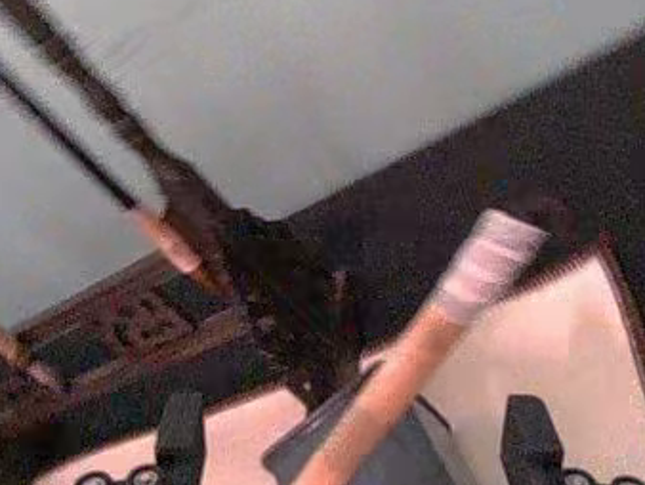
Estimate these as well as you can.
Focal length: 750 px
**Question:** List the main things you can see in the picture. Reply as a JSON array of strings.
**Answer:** ["wooden stick with a white wrapped end", "dark pole-like object", "thin black rod with a light orange end", "dark grey object", "cream-coloured surfaces", "black gripper fingers", "carved dark wood", "grey surface"]

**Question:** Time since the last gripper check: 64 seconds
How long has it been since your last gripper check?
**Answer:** 64 seconds

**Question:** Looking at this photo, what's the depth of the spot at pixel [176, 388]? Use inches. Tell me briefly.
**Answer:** 18.0 inches from the camera.

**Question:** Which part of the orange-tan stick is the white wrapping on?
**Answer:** Its upper end

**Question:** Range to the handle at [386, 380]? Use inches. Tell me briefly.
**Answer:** About 8.8 inches from the camera.

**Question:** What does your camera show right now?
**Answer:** A blurry, tilted view of an orange-tan stick with a white wrapped end in front of dark and cream surfaces, with a dark pole-like object behind it and two black gripper fingers at the bottom edge.

